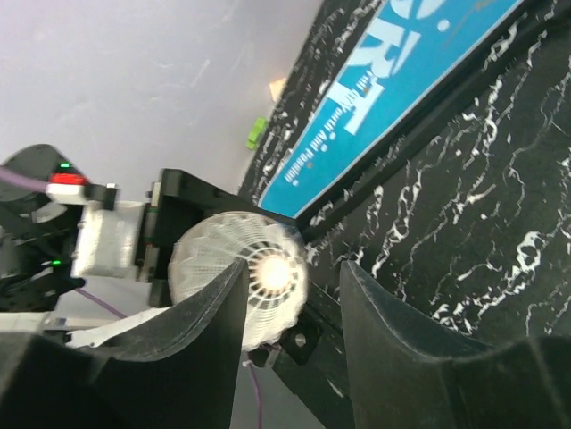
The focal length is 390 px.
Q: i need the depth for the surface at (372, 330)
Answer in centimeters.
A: 8.3 centimeters or so.
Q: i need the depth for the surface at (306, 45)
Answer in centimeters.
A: Looks like 75.4 centimeters.
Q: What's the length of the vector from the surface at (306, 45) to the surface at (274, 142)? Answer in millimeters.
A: Roughly 200 millimeters.
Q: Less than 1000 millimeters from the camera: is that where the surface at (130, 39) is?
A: yes
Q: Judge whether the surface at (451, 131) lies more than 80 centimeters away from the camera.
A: no
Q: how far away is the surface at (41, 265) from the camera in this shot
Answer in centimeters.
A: About 34.7 centimeters.
